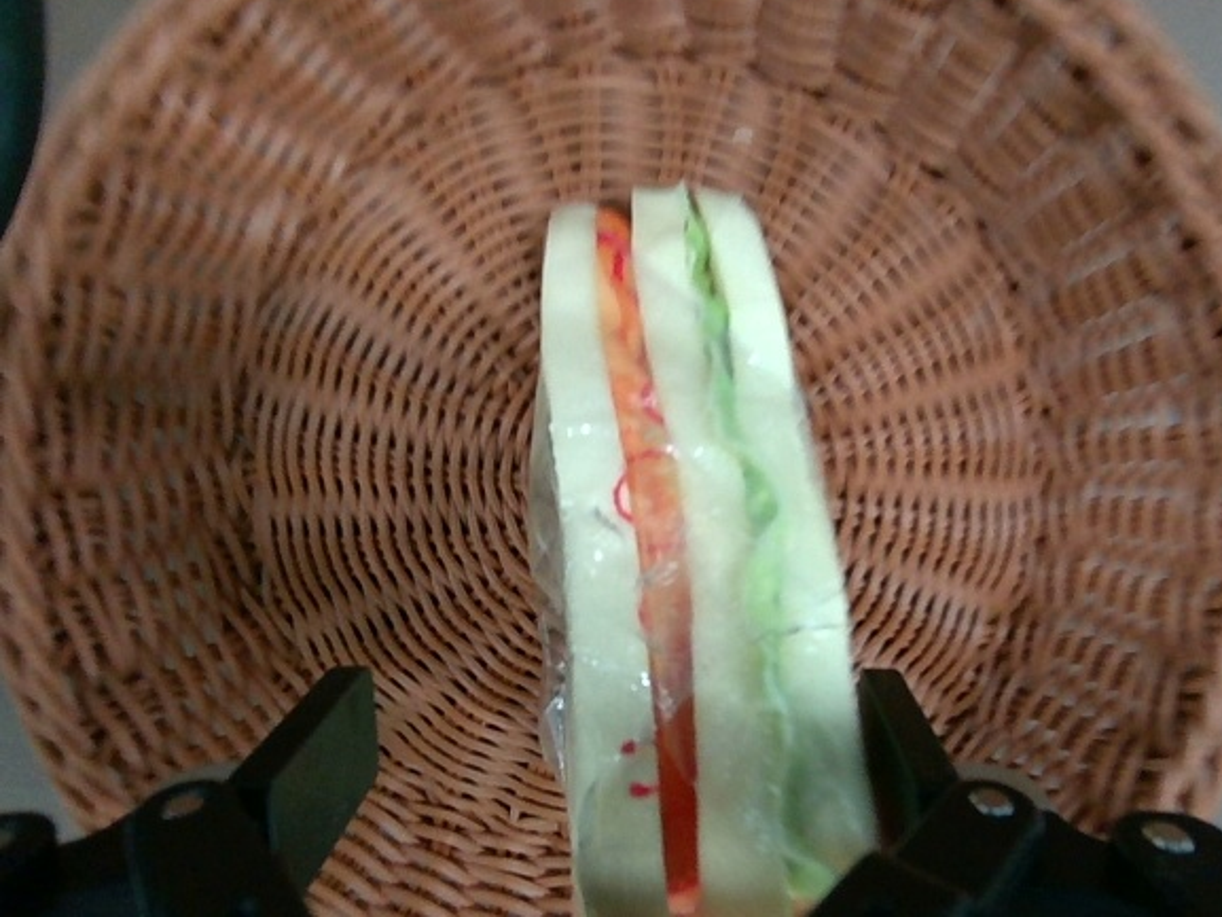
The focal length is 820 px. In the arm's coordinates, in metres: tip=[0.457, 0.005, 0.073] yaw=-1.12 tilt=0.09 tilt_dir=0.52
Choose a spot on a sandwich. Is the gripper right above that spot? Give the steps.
Sandwich: at (716, 790)
Where the gripper would land: (622, 682)
Gap right in the image ~ 0.017 m
Gap up in the image ~ -0.002 m
Image right, in the arm's axes = (cos(yaw), sin(yaw)) = (cos(-1.12), sin(-1.12)) = (0.436, -0.900)
Image up, in the arm's axes = (-sin(yaw), cos(yaw)) = (0.900, 0.436)
Move = gap right * image right + gap up * image up = 0.017 * (0.436, -0.900) + (-0.002) * (0.900, 0.436) = (0.006, -0.016) m
Target = tip + move = (0.457, 0.005) + (0.006, -0.016) = (0.463, -0.011) m
Distance to move = sqrt(0.006**2 + (-0.016)**2) = 0.017 m
Lined up (within 0.02 m)? 0.017 < 0.02, so yes
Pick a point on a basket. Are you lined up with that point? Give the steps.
Basket: at (270, 259)
Where the gripper would land: (622, 682)
Gap right in the image ~ -0.096 m
Gap up in the image ~ 0.092 m
Image right, in the arm's axes = (cos(yaw), sin(yaw)) = (cos(-1.12), sin(-1.12)) = (0.436, -0.900)
Image up, in the arm's axes = (-sin(yaw), cos(yaw)) = (0.900, 0.436)
Move = gap right * image right + gap up * image up = -0.096 * (0.436, -0.900) + 0.092 * (0.900, 0.436) = (0.041, 0.127) m
Target = tip + move = (0.457, 0.005) + (0.041, 0.127) = (0.498, 0.132) m
Distance to move = sqrt(0.041**2 + 0.127**2) = 0.133 m
Lined up (within 0.02 m)? 0.133 >= 0.02, so no
